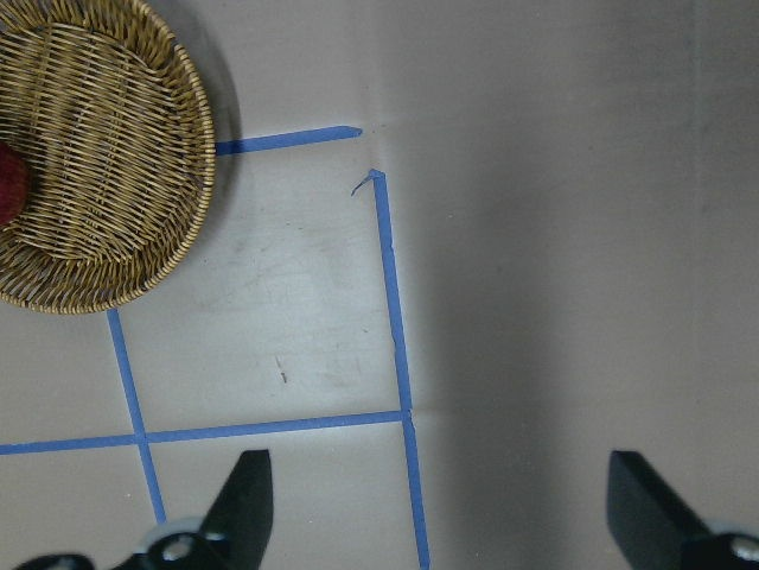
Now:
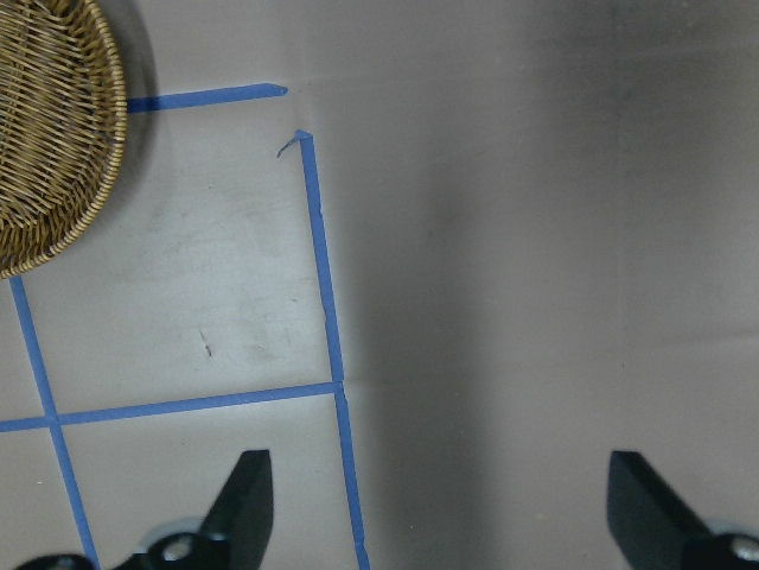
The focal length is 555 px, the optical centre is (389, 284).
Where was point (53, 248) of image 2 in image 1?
[147, 283]
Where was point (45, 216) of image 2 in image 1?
[139, 252]
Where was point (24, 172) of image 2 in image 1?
[121, 211]
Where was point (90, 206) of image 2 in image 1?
[181, 244]
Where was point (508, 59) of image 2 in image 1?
[580, 97]
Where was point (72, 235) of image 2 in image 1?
[165, 272]
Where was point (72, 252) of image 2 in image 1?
[162, 284]
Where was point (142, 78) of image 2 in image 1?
[228, 124]
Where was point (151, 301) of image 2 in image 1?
[232, 329]
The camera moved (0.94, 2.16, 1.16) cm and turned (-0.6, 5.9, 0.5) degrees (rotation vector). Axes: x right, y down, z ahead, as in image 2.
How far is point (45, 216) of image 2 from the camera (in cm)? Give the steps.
In image 1: (139, 252)
Lens distortion: small
Corrected for the turn = (139, 252) rotated by (0.6, -5.9, -0.5) degrees = (66, 247)
Disparity in y = 247 - 216 = 31 px
Pixels from centre = 247 - 284 = -37 px
Depth = (focal length * move down - pixels from centre * move ahead) / disparity = (555 * 2.16 - (-37) * 1.16) / 31 = (1198.8 - (-42.92)) / 31 = 1241.72 / 31 = 40.1 cm
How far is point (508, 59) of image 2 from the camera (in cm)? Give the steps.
In image 1: (580, 97)
Lens distortion: small
Corrected for the turn = (580, 97) rotated by (0.6, -5.9, -0.5) degrees = (517, 95)
Disparity in y = 95 - 59 = 36 px
Pixels from centre = 95 - 284 = -189 px
Depth = (focal length * move down - pixels from centre * move ahead) / disparity = (555 * 2.16 - (-189) * 1.16) / 36 = (1198.8 - (-219.24)) / 36 = 1418.04 / 36 = 39.4 cm
